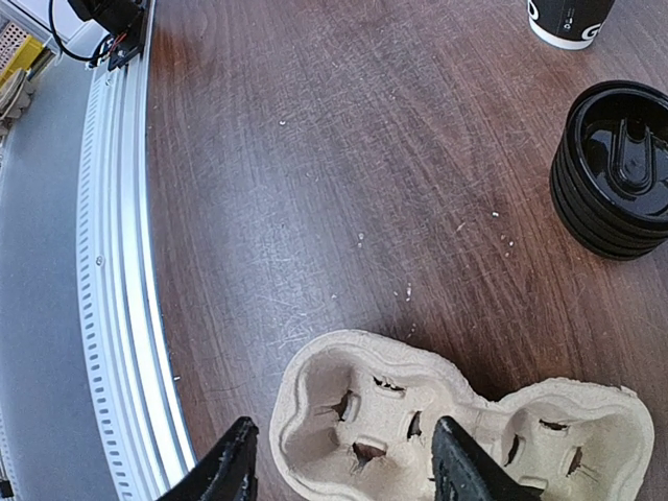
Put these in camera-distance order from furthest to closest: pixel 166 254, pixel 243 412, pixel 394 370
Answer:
pixel 166 254
pixel 243 412
pixel 394 370

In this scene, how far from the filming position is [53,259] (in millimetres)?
351

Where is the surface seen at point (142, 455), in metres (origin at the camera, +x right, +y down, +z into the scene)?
(-0.182, 0.192, 0.253)

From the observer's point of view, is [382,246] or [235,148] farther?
[235,148]

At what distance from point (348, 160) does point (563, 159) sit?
0.15 metres

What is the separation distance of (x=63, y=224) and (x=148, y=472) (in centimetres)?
31.5

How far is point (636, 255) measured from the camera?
0.15m

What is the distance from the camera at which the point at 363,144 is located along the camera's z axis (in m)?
0.25

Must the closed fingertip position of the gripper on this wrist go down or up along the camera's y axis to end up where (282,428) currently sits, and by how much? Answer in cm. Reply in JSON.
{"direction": "down", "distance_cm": 4.7}

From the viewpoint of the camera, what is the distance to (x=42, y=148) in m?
0.44

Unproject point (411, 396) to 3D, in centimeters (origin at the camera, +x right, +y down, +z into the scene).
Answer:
(4.5, 9.2, 20.4)

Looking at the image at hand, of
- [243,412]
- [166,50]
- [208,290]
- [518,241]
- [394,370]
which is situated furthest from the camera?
[166,50]

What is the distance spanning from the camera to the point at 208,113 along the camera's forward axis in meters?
0.31

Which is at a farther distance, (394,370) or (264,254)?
(264,254)

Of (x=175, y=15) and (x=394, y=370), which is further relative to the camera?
(x=175, y=15)

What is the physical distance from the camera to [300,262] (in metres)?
0.25

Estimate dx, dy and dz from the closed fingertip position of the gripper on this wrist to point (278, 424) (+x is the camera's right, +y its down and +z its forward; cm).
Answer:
(-3.6, 4.5, 8.9)

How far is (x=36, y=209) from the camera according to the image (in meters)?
0.40

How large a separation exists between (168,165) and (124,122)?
0.13 meters

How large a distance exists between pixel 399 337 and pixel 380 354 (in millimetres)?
44

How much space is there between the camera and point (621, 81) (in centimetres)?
13.9

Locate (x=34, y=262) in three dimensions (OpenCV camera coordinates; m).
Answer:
(-0.427, 0.020, 0.370)

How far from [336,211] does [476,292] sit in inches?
4.32

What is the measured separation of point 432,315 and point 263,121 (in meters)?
0.21

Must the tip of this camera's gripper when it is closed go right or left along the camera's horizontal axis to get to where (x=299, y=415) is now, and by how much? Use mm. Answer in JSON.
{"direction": "left", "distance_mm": 24}

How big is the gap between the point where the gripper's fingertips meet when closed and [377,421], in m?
0.13

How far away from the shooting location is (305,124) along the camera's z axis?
273mm
